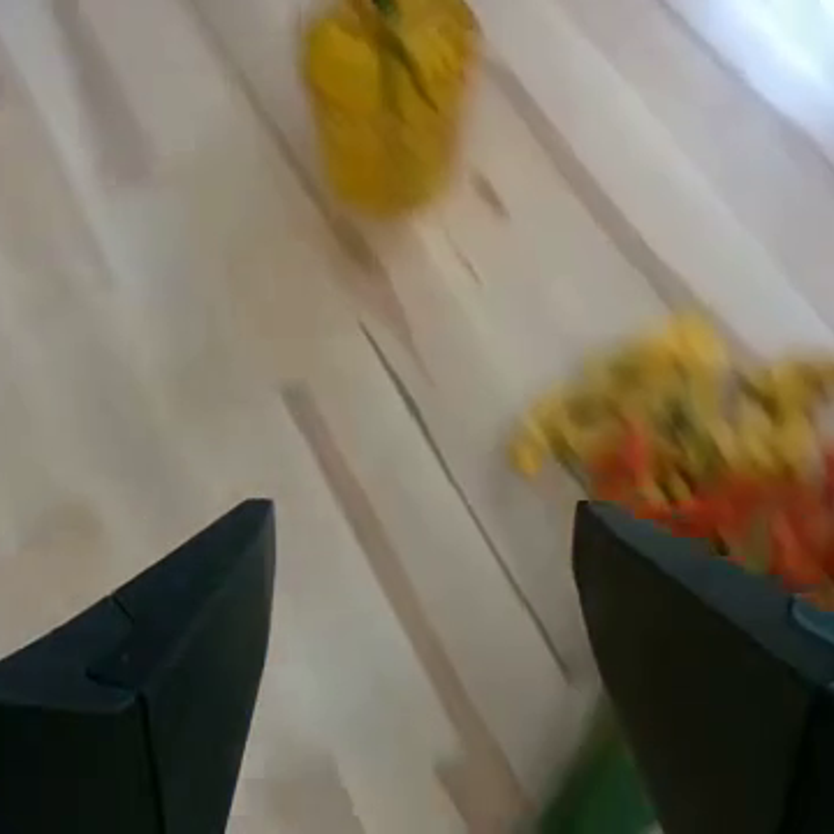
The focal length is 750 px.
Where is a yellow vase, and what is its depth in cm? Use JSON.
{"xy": [388, 47], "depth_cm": 28.2}
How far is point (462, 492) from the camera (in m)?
0.299
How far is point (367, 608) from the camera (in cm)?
28.5
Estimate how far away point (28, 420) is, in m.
0.318
